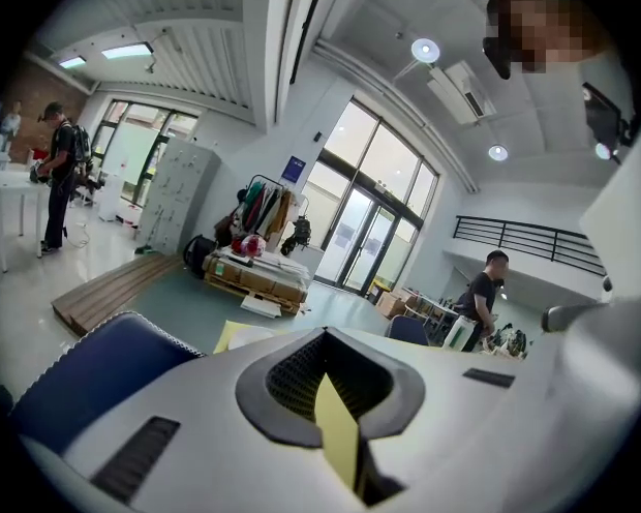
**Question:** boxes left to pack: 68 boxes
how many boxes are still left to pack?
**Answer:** there are 68 boxes left to pack.

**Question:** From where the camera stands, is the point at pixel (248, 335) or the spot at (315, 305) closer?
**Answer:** The point at pixel (248, 335), it seems.

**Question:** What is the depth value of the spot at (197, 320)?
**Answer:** Roughly 1.05 m from the viewpoint.

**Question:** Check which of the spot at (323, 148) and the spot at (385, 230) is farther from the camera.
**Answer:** The spot at (385, 230), I'd say.

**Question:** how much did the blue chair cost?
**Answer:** i can't tell the chair's price from a photo.

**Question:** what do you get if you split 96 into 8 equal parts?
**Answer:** 12 in each part

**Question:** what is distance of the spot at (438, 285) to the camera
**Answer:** Roughly 4.49 m.

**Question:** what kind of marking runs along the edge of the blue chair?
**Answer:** a light, stitch-like trim

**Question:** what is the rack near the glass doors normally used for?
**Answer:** hanging clothes

